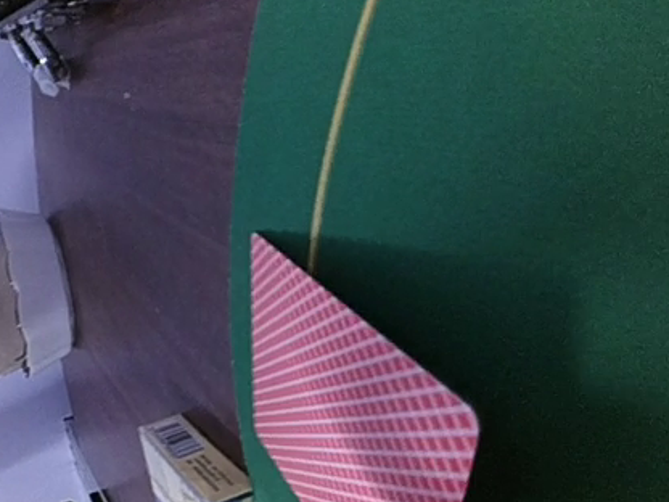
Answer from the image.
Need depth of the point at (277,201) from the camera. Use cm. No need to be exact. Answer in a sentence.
From the lens, the point at (277,201) is about 13 centimeters away.

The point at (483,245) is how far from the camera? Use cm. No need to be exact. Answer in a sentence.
From the viewpoint of this photo, the point at (483,245) is 8 centimeters away.

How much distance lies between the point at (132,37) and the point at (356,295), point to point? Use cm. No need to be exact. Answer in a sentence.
The segment joining the point at (132,37) and the point at (356,295) has a length of 15 centimeters.

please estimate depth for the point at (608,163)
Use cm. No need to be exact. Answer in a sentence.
From where the picture was taken, the point at (608,163) is about 7 centimeters away.

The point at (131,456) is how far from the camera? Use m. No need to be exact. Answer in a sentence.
The distance from the camera to the point at (131,456) is 0.33 meters.

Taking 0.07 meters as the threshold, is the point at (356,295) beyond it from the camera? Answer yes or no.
yes

